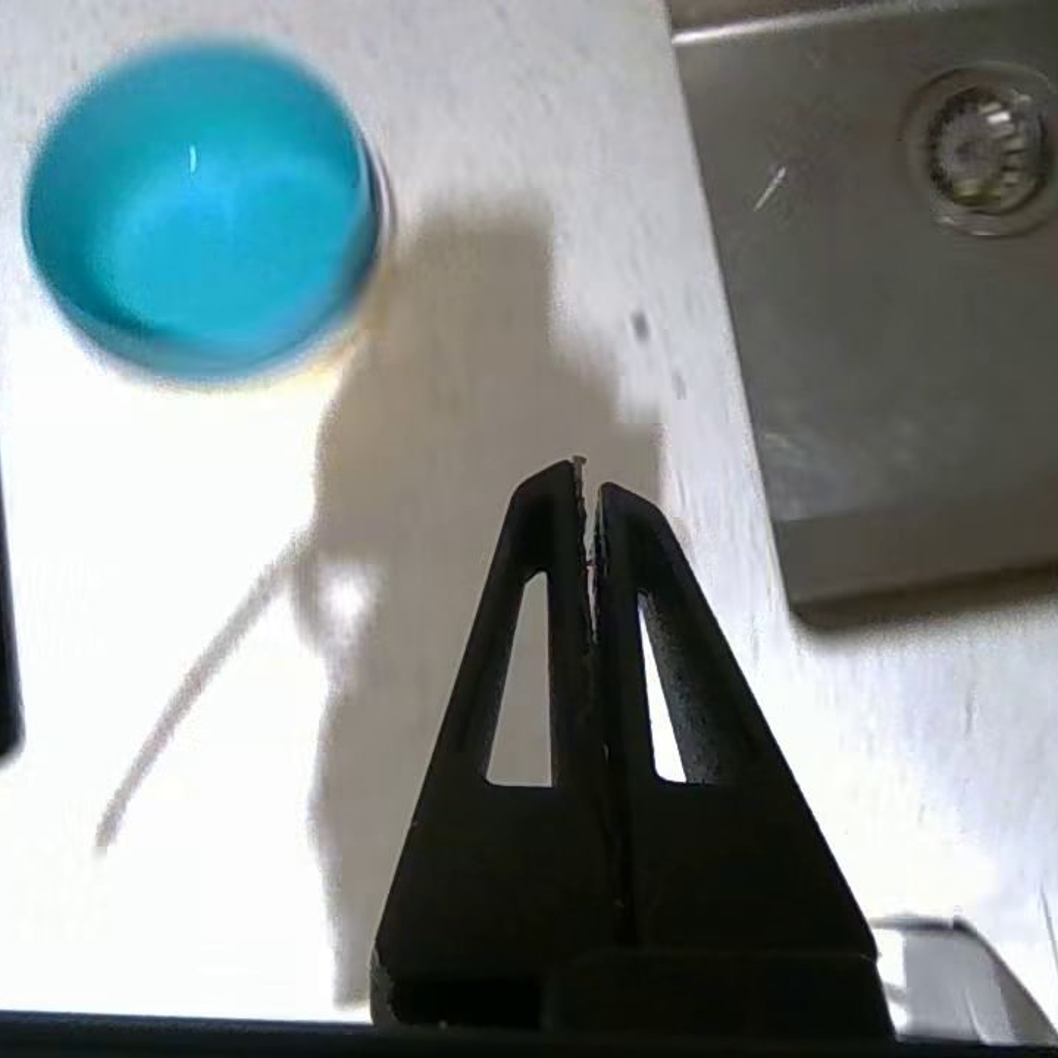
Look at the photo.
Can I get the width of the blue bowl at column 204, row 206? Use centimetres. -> About 11.7 centimetres across.
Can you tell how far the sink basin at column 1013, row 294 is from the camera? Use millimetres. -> 371 millimetres, roughly.
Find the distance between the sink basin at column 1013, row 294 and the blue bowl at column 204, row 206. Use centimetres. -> That's roughly 30.9 centimetres.
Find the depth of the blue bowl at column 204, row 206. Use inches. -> It's 13.7 inches away.
